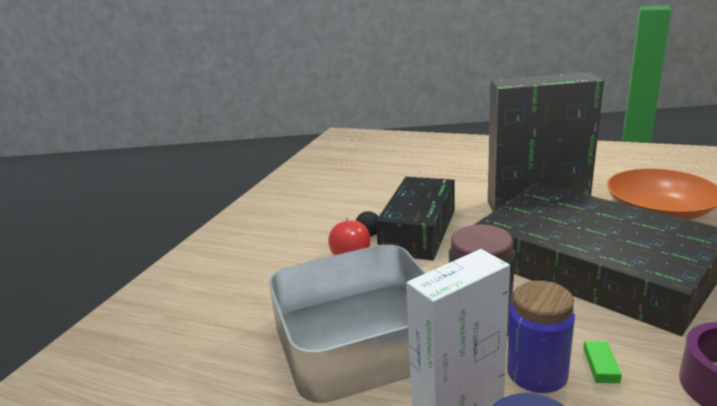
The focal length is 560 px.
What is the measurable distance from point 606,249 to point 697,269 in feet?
0.343

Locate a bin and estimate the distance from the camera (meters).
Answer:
(343, 315), 0.744 meters

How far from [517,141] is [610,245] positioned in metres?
0.243

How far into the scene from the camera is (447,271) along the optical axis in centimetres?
49.9

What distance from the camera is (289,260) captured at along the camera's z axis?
89.1cm

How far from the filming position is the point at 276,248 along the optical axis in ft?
3.045

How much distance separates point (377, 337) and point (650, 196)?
643mm

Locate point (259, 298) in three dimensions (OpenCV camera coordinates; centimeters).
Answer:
(-14.2, 13.6, 80.1)

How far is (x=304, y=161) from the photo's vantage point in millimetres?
1279

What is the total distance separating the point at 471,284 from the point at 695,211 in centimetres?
55.8

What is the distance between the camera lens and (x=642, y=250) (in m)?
0.726

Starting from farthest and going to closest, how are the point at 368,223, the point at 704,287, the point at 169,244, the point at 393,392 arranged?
the point at 169,244, the point at 368,223, the point at 704,287, the point at 393,392

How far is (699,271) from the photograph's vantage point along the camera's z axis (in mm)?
676

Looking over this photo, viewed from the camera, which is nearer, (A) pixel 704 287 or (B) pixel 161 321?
(A) pixel 704 287

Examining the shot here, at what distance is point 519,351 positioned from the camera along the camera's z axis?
58.5cm

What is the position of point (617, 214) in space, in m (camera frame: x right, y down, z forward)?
(0.378, 0.017, 0.818)

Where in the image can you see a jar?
(540, 336)

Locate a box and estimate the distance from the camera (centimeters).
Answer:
(418,216), 86.0 centimeters

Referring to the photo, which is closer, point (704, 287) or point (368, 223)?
point (704, 287)

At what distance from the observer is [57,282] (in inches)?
100.31
